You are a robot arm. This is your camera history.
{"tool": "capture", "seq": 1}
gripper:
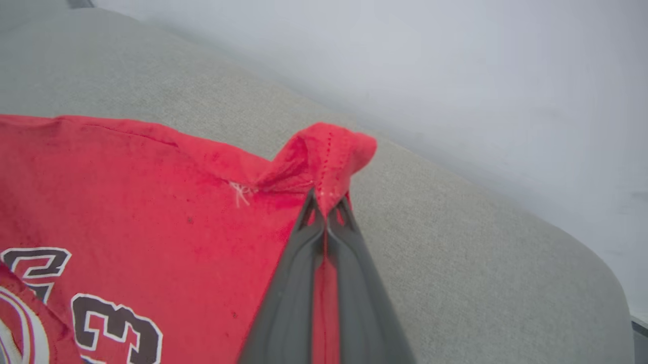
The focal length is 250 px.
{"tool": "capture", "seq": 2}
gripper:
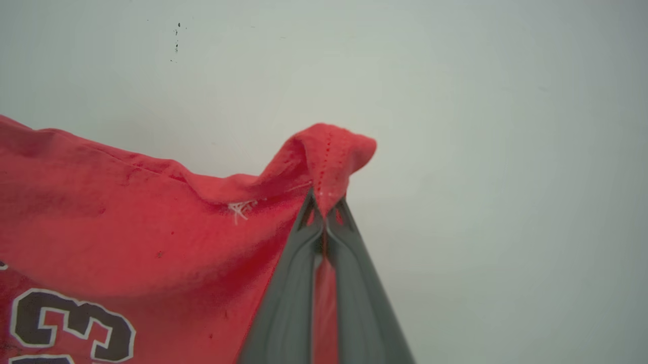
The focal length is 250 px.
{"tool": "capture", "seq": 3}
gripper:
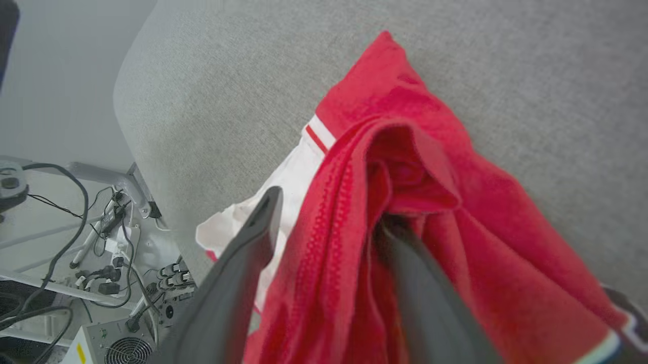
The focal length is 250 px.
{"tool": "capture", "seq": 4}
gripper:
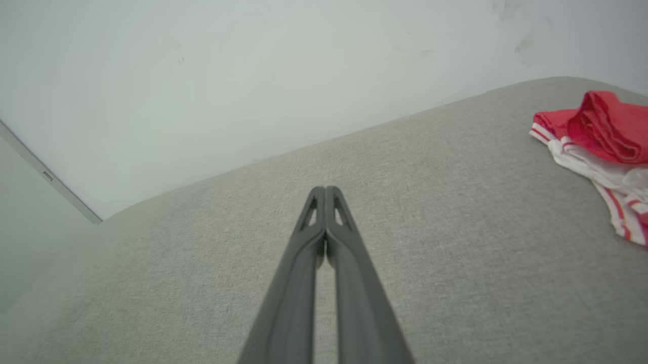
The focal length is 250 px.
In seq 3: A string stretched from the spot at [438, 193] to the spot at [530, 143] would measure 60 mm.
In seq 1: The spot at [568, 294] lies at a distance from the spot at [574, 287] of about 16 mm.
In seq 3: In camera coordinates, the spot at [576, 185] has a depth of 101 mm.
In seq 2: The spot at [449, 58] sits 334 mm from the camera.
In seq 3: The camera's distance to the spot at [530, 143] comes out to 112 mm.
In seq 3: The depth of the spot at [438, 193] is 94 mm.
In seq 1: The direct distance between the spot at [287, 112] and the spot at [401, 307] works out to 298 mm.
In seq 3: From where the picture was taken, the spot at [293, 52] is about 196 mm away.
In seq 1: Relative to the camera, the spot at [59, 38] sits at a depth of 411 mm.
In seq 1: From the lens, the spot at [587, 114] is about 327 mm away.
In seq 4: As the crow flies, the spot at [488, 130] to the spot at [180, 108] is 714 mm.
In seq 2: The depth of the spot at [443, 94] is 339 mm.
